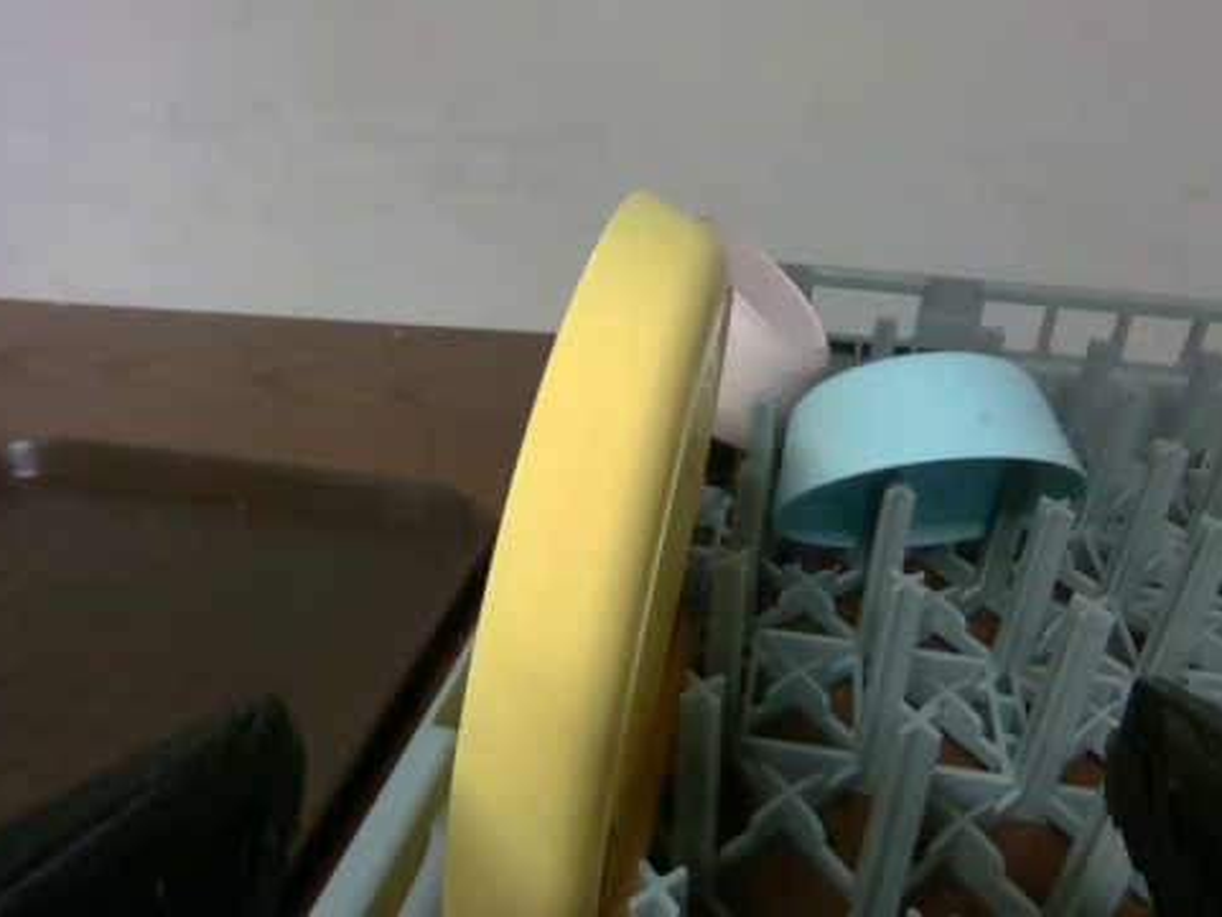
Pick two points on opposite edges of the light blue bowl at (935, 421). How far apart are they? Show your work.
True span ≈ 10.0 cm
Edge pixels: (785, 454), (1068, 444)
Span in the image = √((1068 - 785)² + (454 - 444)²) = 283 px
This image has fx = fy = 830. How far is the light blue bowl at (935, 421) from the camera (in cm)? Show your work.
Depth = focal length · true span / span in the image = 830 · 10.0 / 283 = 29.3 cm
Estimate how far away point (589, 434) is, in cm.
13.1
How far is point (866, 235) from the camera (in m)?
0.566
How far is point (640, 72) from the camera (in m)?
0.517
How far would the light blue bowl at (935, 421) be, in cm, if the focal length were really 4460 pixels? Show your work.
Depth = focal length · true span / span in the image = 4460 · 10.0 / 283 = 157.6 cm
